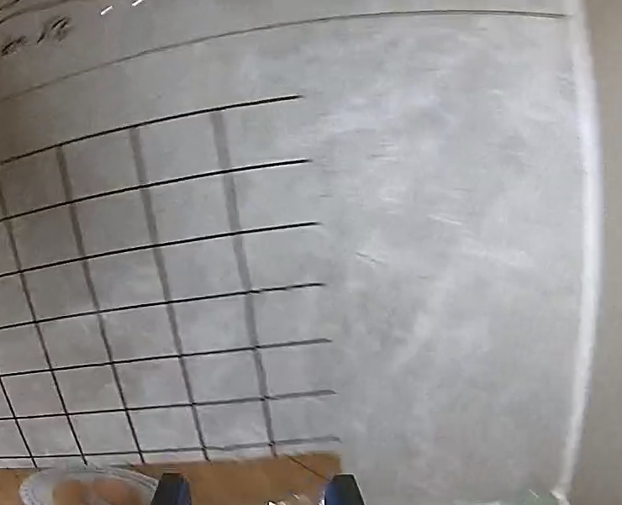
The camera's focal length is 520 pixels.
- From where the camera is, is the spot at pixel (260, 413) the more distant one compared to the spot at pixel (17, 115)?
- Yes.
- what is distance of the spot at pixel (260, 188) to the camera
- About 24.4 cm.
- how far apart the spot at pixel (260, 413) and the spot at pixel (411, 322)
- About 9.6 cm.
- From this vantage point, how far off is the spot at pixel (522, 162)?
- About 24.0 cm.
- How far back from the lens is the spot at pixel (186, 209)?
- About 24.5 cm.
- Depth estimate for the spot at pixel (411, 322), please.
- About 26.1 cm.
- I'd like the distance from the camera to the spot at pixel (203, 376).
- About 26.8 cm.
